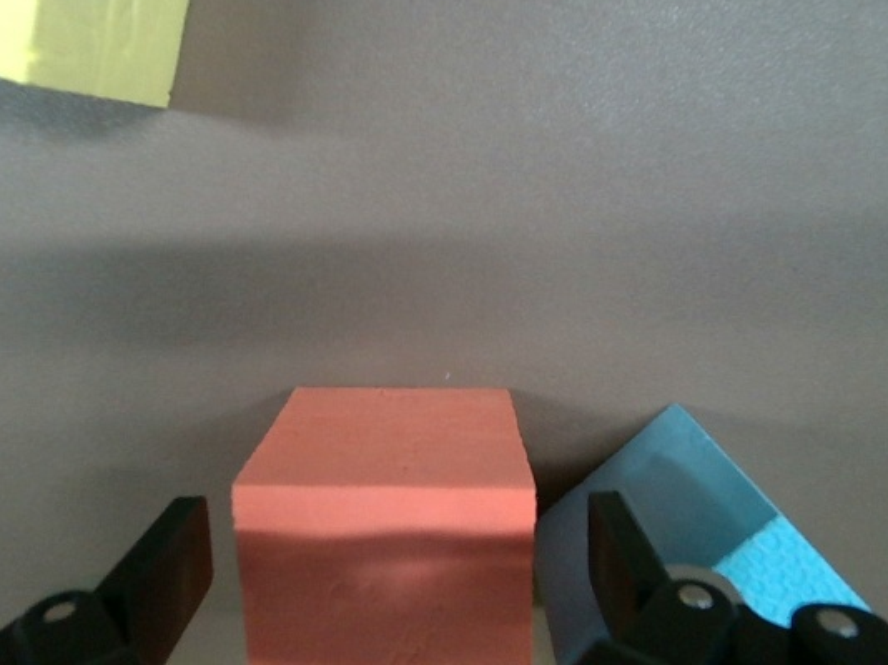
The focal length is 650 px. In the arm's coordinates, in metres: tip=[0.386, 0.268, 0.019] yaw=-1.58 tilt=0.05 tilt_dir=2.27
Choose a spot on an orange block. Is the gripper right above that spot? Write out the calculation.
Orange block: pixel (384, 502)
Going straight down, the gripper lands at: (400, 502)
Error right in the picture ≈ 0.001 m
Error up in the picture ≈ 0.020 m
Picture right, in the arm's axes = (cos(yaw), sin(yaw)) = (cos(-1.58), sin(-1.58)) = (-0.009, -1.000)
Picture up, in the arm's axes = (-sin(yaw), cos(yaw)) = (1.000, -0.009)
Move = error right × picture right + error up × picture up = 0.001 × (-0.009, -1.000) + 0.020 × (1.000, -0.009) = (0.020, -0.001) m
Target = tip + move = (0.386, 0.268) + (0.020, -0.001) = (0.406, 0.267) m
Length of the move = √(0.020² + (-0.001)²) = 0.02002 m
Lined up (within 0.02 m)? 0.02002 ≥ 0.02, so no
